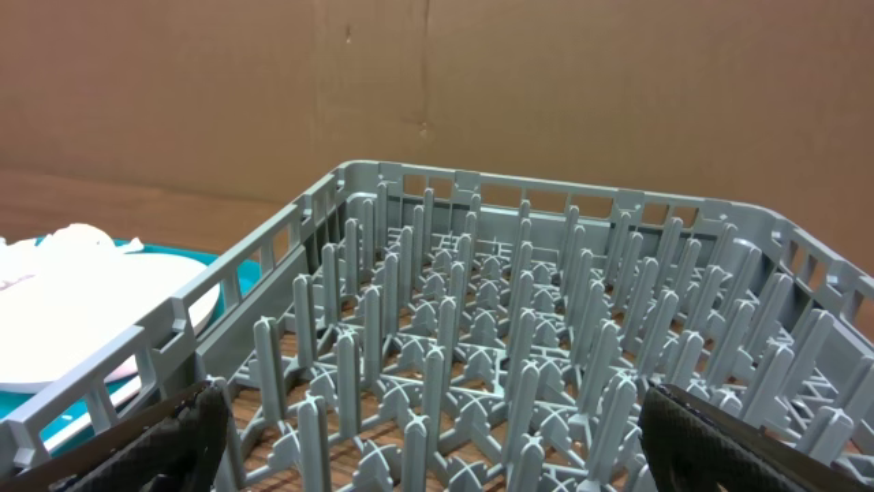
**The round white plate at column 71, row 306 left of the gripper?**
Yes.

**How far are the pincers' tips from the grey rack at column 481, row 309? Answer in cm.**
About 33.0 centimeters straight-line.

